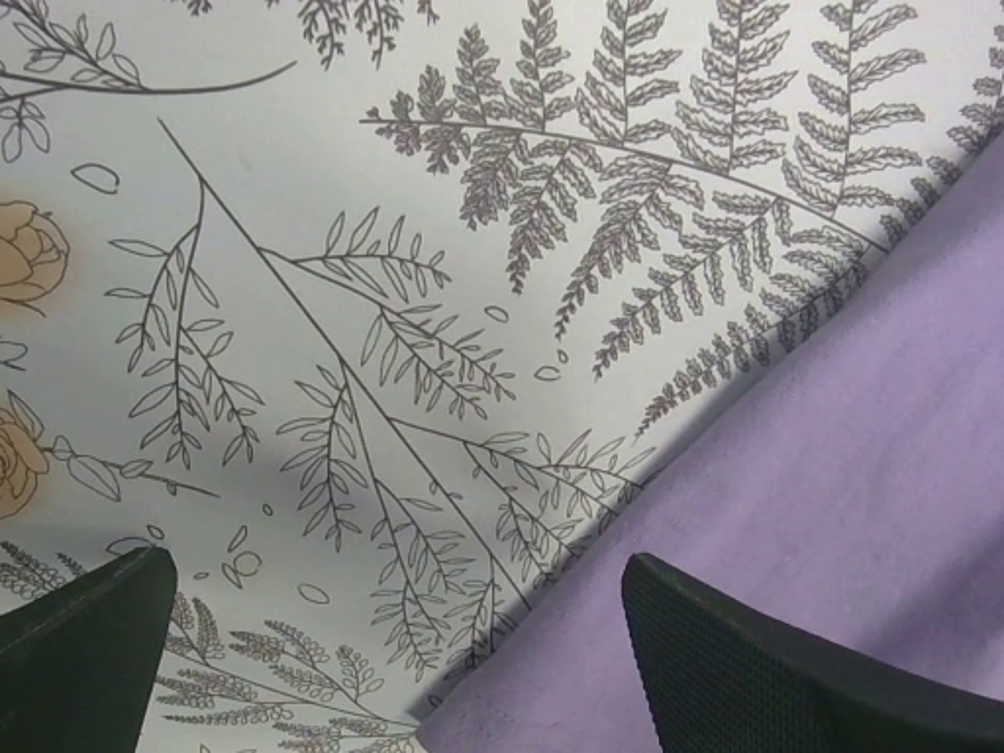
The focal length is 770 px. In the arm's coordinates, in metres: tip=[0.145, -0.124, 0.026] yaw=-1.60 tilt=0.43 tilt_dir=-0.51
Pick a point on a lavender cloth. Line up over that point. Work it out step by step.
Lavender cloth: pixel (859, 499)
Going straight down, the gripper lands at: (377, 528)
Gap right in the image ≈ 0.115 m
Gap up in the image ≈ -0.004 m
Image right, in the arm's axes = (cos(yaw), sin(yaw)) = (cos(-1.60), sin(-1.60)) = (-0.029, -1.000)
Image up, in the arm's axes = (-sin(yaw), cos(yaw)) = (1.000, -0.029)
Move = gap right · image right + gap up · image up = 0.115 · (-0.029, -1.000) + (-0.004) · (1.000, -0.029) = (-0.007, -0.115) m
Target = tip + move = (0.145, -0.124) + (-0.007, -0.115) = (0.138, -0.239) m
Length of the move = √((-0.007)² + (-0.115)²) = 0.115 m
Already lined up (within 0.02 m)? 0.115 ≥ 0.02, so no
